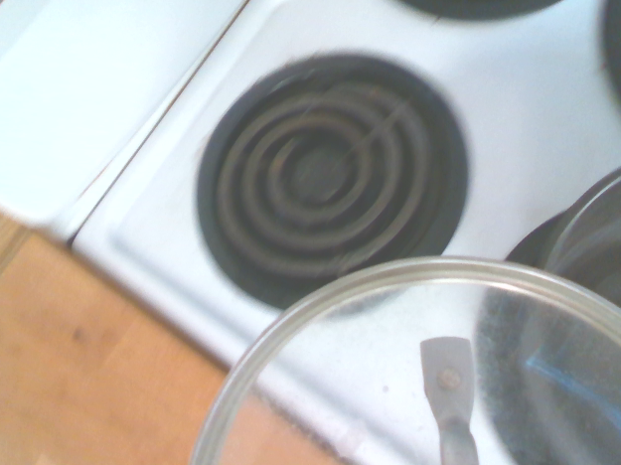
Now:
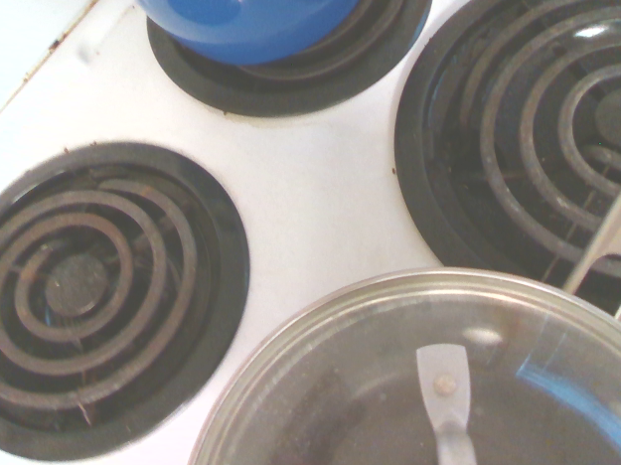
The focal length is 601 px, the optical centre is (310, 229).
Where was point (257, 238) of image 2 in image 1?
[478, 132]
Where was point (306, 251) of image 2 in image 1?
[526, 142]
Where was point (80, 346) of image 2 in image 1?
[331, 224]
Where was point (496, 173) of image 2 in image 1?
out of view
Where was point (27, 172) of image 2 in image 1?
[260, 79]
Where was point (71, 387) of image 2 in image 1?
[328, 256]
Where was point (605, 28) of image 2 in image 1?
out of view
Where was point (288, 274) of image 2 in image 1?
[511, 162]
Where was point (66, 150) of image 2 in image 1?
[293, 58]
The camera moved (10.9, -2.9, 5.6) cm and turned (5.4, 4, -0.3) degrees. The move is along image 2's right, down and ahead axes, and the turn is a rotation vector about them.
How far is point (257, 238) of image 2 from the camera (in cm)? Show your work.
In image 1: (478, 132)
Lens distortion: small
With the camera's turn undone = (478, 132) rotated by (-5.4, -4, 0.3) degrees = (432, 191)
Parallax in x = 432 − 257 = 175 px
Pixels from centre = 432 − 310 = 122 px
Depth = (focal length × move right − pixels from centre × move ahead) ÷ parallax = (601 × 10.9 − 122 × 5.6) ÷ 175 = (6550.9 − 683.2) ÷ 175 = 5867.7 ÷ 175 = 33.5 cm
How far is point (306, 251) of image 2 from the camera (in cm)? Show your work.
In image 1: (526, 142)
Lens distortion: small
With the camera's turn undone = (526, 142) rotated by (-5.4, -4, 0.3) degrees = (478, 202)
Parallax in x = 478 − 306 = 172 px
Pixels from centre = 478 − 310 = 168 px
Depth = (focal length × move right − pixels from centre × move ahead) ÷ parallax = (601 × 10.9 − 168 × 5.6) ÷ 172 = (6550.9 − 940.8) ÷ 172 = 5610.1 ÷ 172 = 32.6 cm
